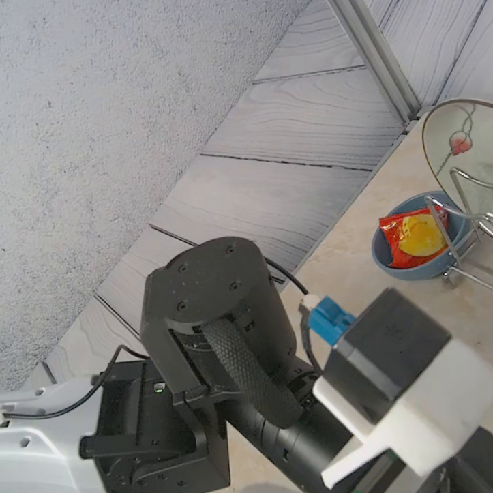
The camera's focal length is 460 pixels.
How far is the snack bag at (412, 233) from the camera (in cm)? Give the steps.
Actual size ≈ 6.6 cm
Endpoints: (406, 212), (421, 263)
Size in the image = √((421 - 406)² + (263 - 212)²) = 53 px
Depth = focal length · actual size / size in the image = 460 · 6.6 / 53 = 57.3 cm
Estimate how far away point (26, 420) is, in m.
0.271
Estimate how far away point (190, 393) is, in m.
0.245
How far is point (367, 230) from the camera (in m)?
0.678
